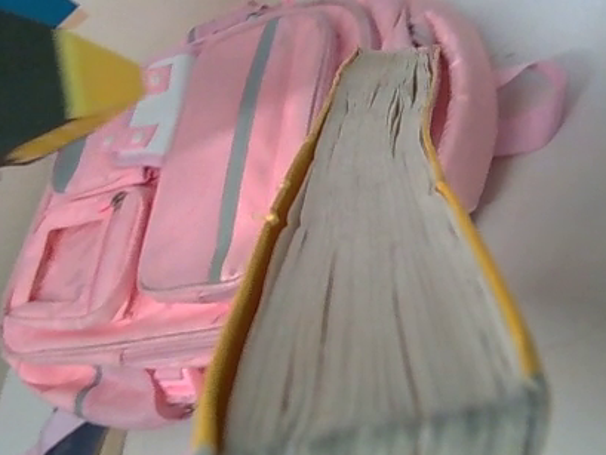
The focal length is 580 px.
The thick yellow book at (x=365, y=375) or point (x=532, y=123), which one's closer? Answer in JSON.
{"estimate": "thick yellow book at (x=365, y=375)"}
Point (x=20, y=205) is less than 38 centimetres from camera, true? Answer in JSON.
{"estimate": false}
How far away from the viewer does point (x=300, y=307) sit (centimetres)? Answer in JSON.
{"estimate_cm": 6.5}
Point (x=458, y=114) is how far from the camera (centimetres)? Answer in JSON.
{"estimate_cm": 32.3}
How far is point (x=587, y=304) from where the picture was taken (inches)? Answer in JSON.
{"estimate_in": 11.2}
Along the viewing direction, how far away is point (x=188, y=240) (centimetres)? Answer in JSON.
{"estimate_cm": 38.8}
